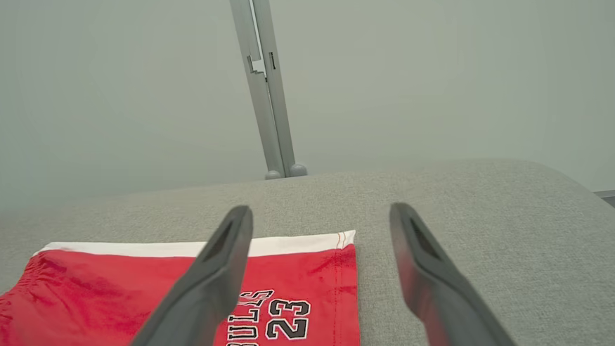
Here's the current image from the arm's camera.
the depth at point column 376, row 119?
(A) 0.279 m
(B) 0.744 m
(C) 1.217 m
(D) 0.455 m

B

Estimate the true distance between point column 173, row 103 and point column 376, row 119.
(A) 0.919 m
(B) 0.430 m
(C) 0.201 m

B

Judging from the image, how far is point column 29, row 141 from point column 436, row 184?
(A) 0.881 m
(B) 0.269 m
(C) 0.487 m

A

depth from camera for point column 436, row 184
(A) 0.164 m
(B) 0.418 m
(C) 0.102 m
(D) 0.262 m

B

